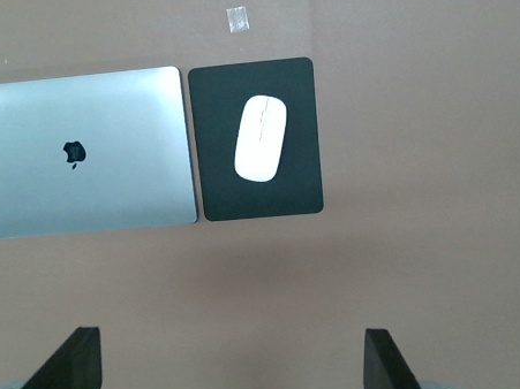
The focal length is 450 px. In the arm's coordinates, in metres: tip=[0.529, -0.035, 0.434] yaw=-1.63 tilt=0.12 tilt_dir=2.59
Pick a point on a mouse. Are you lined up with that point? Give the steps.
Mouse: at (260, 143)
Spot straight below the gripper: (272, 153)
Gap right in the image ≈ -0.017 m
Gap up in the image ≈ 0.014 m
Image right, in the arm's axes = (cos(yaw), sin(yaw)) = (cos(-1.63), sin(-1.63)) = (-0.059, -0.998)
Image up, in the arm's axes = (-sin(yaw), cos(yaw)) = (0.998, -0.059)
Move = gap right * image right + gap up * image up = -0.017 * (-0.059, -0.998) + 0.014 * (0.998, -0.059) = (0.015, 0.016) m
Target = tip + move = (0.529, -0.035) + (0.015, 0.016) = (0.544, -0.019) m
Distance to move = sqrt(0.015^2 + 0.016^2) = 0.022 m
Lined up (within 0.02 m)? 0.022 >= 0.02, so no
